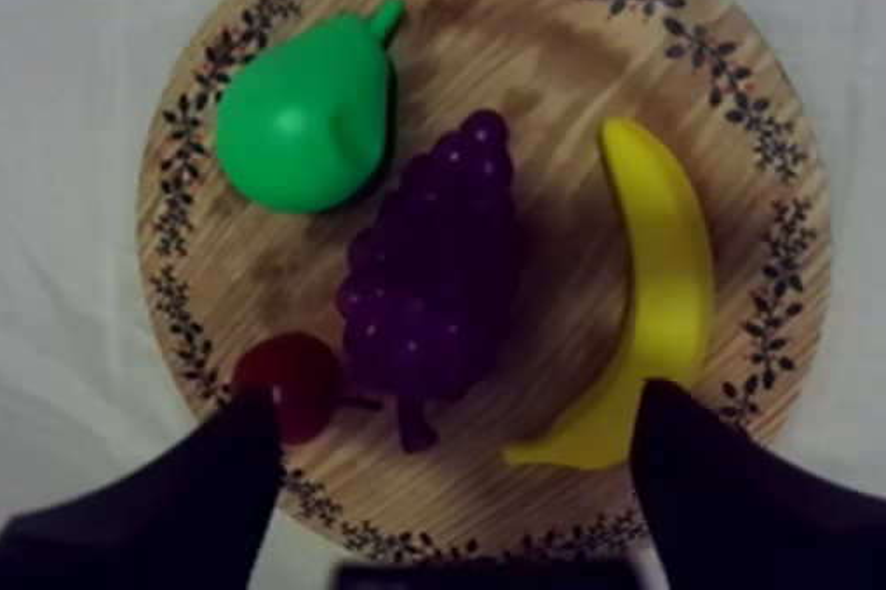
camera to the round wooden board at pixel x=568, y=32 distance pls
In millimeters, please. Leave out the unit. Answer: 261
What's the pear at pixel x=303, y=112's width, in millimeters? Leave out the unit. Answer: 65
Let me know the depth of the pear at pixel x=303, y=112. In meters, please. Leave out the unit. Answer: 0.238
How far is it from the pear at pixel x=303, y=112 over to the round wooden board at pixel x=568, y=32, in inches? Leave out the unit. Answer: 4.4
